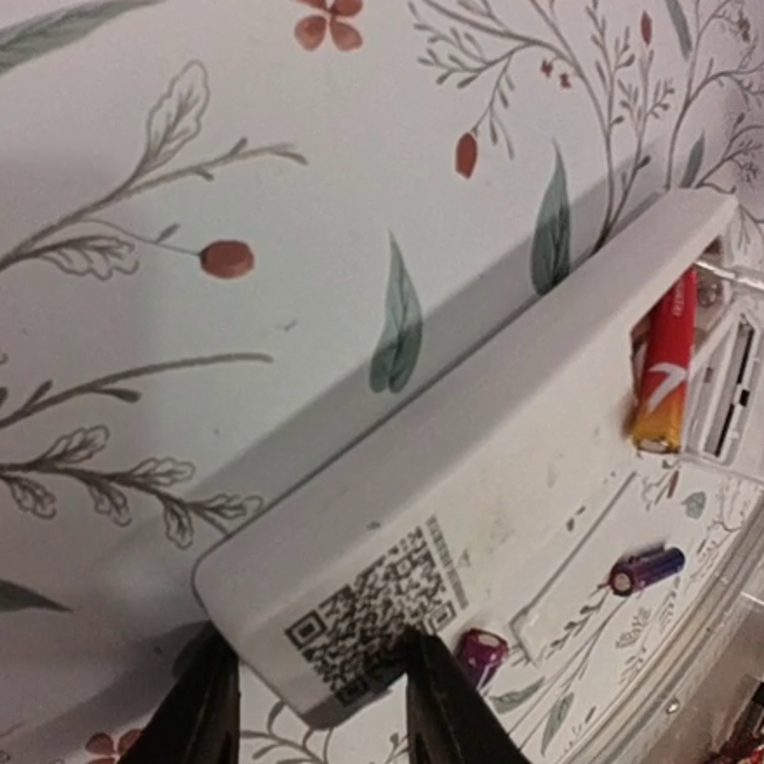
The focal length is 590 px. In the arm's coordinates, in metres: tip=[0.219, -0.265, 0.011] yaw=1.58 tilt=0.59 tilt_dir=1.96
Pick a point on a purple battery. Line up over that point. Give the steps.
Purple battery: pixel (479, 653)
Going straight down, the gripper lands at: (323, 659)
Error right in the picture: about 0.048 m
Error up in the picture: about -0.027 m
Picture right, in the arm's axes = (cos(yaw), sin(yaw)) = (cos(1.58), sin(1.58)) = (-0.009, 1.000)
Picture up, in the arm's axes = (-sin(yaw), cos(yaw)) = (-1.000, -0.009)
Move = error right * picture right + error up * picture up = 0.048 * (-0.009, 1.000) + (-0.027) * (-1.000, -0.009) = (0.027, 0.048) m
New position = tip + move = (0.219, -0.265) + (0.027, 0.048) = (0.246, -0.217) m
Distance to move = sqrt(0.027^2 + 0.048^2) = 0.055 m
Already lined up (within 0.02 m)? 0.055 >= 0.02, so no
